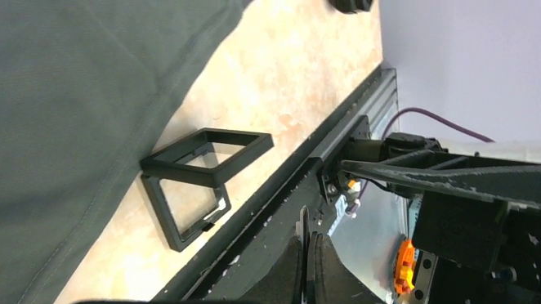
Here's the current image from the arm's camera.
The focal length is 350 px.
Question: How far is it from the fingertips to the fabric located at (80, 69)? Use cm. Answer in a sentence.
Answer: The fingertips are 17.8 centimeters from the fabric located at (80, 69).

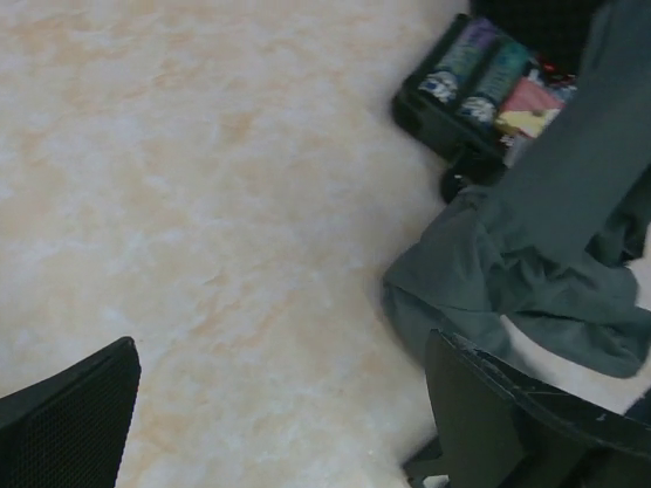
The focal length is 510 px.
Question: How far is it from the fingertips to the fabric located at (526, 251)? Use cm. Answer in a sentence.
Answer: The fingertips are 33.9 centimeters from the fabric located at (526, 251).

